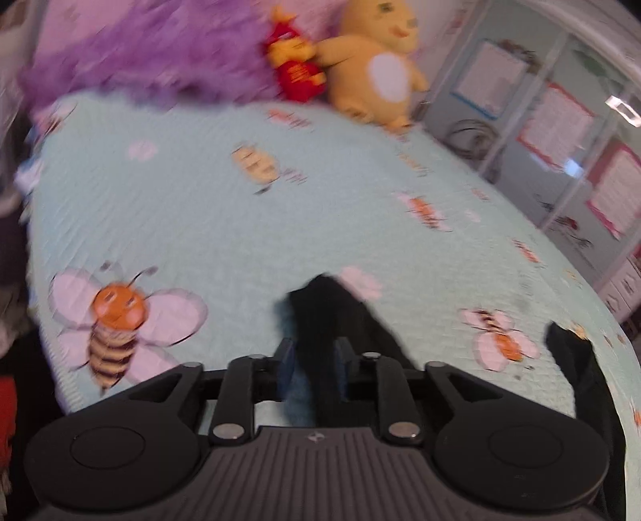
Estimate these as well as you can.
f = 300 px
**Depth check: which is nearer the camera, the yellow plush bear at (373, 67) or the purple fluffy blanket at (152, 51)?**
The purple fluffy blanket

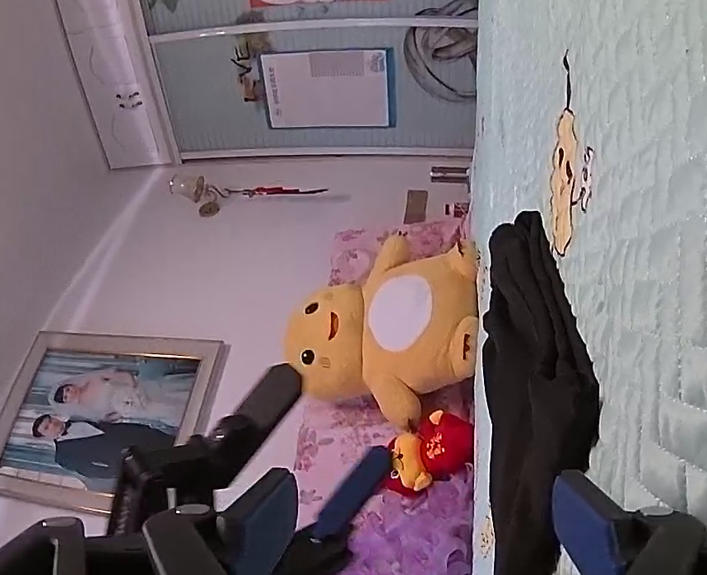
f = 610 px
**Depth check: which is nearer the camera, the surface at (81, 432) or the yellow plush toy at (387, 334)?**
The yellow plush toy at (387, 334)

